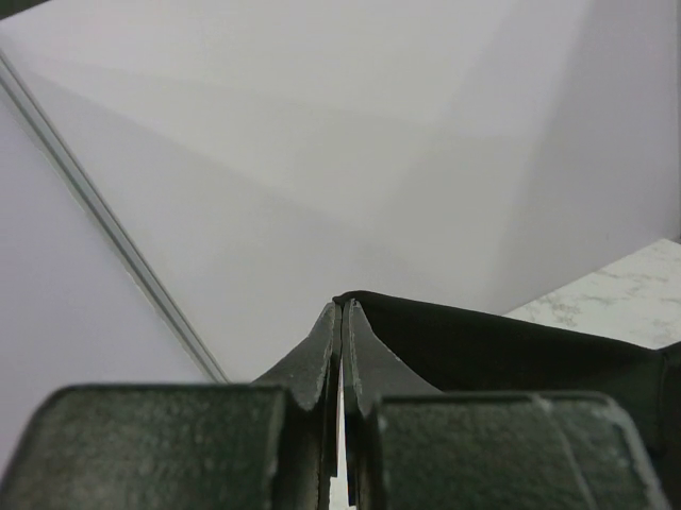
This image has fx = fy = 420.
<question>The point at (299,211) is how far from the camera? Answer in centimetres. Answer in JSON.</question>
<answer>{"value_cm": 84.4}</answer>
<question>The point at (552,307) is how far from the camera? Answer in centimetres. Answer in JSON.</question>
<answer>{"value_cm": 100.1}</answer>
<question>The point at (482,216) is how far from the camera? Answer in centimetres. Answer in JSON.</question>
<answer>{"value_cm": 93.2}</answer>
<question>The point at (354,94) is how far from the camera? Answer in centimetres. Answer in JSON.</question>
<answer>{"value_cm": 77.8}</answer>
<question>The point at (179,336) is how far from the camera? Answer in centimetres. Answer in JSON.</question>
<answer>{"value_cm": 86.6}</answer>
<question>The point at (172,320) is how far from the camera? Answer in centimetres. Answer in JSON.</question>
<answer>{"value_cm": 85.4}</answer>
